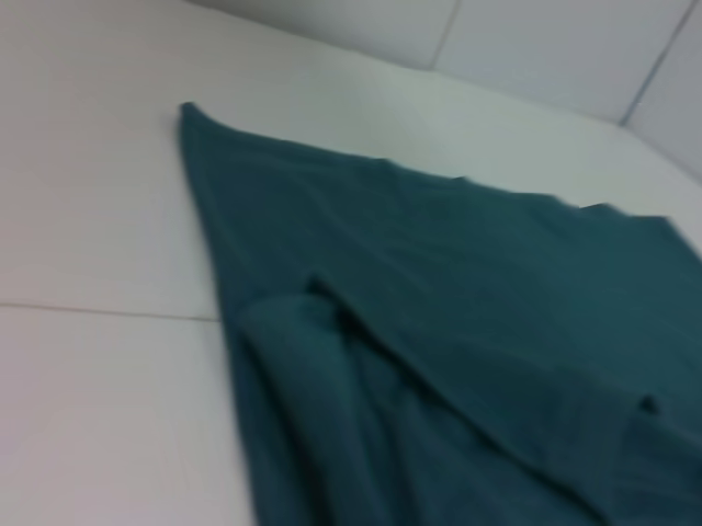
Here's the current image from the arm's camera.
1. Between the cloth at (494, 285) and the spot at pixel (532, 146), what's closest to the camera? Tell me briefly.
Going with the cloth at (494, 285).
2. which is nearer, the spot at pixel (558, 350) or the spot at pixel (88, 396)
Tell me briefly.
The spot at pixel (88, 396) is in front.
3. please estimate depth for the spot at pixel (613, 446)
In m, please. Tell me briefly.
The camera is 0.36 metres from the spot at pixel (613, 446).
